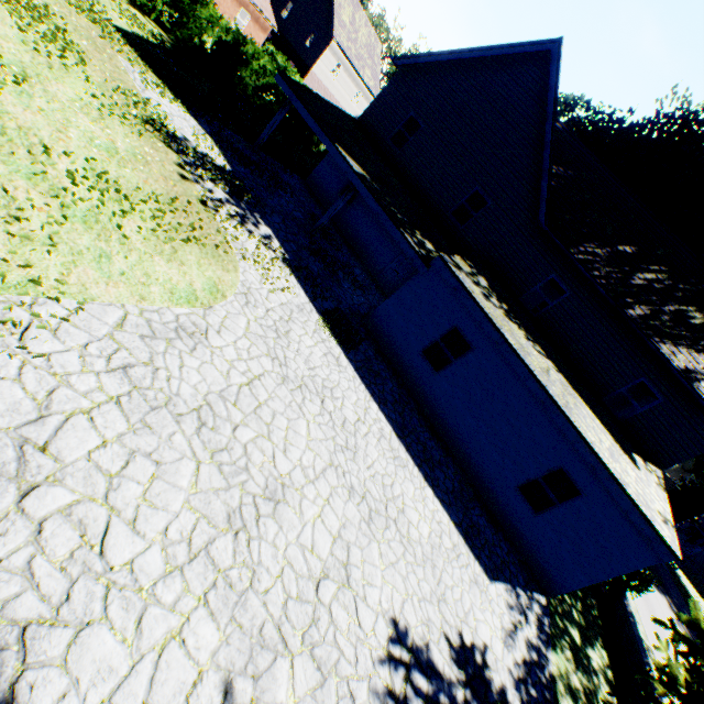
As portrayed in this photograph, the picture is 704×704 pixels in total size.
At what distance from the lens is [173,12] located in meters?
15.9

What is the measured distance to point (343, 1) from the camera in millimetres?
35625

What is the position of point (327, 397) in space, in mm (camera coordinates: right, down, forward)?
(-553, 1020, 7863)

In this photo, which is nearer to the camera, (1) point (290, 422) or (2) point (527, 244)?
(1) point (290, 422)

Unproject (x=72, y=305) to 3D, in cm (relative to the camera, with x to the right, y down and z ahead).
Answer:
(-370, -62, 465)

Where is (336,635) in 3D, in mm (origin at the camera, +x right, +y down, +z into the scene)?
(-209, 3703, 4602)

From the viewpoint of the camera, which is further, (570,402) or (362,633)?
(570,402)

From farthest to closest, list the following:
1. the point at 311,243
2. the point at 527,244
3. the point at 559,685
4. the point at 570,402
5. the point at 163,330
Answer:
1. the point at 527,244
2. the point at 311,243
3. the point at 570,402
4. the point at 559,685
5. the point at 163,330

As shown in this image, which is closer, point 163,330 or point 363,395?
point 163,330

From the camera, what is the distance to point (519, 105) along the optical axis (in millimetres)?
14508

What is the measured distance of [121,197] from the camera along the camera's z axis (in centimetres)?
676

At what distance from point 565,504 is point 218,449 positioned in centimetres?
984

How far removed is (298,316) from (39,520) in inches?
263

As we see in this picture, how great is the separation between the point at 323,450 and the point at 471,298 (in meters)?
6.91

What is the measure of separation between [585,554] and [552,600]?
179 centimetres

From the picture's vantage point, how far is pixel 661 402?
12797mm

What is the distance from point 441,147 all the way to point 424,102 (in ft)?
7.83

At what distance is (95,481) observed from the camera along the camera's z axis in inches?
144

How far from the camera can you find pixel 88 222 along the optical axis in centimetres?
574

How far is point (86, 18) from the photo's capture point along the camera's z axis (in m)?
10.6

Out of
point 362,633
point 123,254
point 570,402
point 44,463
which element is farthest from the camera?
point 570,402

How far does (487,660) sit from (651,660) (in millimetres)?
12729

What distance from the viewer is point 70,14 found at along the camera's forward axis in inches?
393
